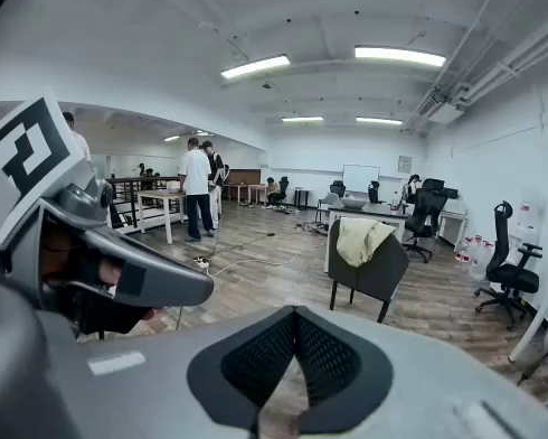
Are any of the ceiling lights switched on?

Yes, several are lit.

The chair at pixel (374, 269) is how far from the camera?

69 centimeters

Next, the distance between the chair at pixel (374, 269) and the spot at pixel (198, 248).

224 centimeters

Would you say the spot at pixel (180, 91) lies more than 700 centimeters from where the camera is?

no

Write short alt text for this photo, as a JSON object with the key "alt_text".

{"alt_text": "Wide-angle view from a gripper of a white-walled workspace with desks, black chairs and several people in the background"}

Tell me: the spot at pixel (357, 184) or the garment at pixel (364, 240), which is nearer the camera?

the garment at pixel (364, 240)

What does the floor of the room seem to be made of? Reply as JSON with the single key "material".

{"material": "wood or wood-look planks"}

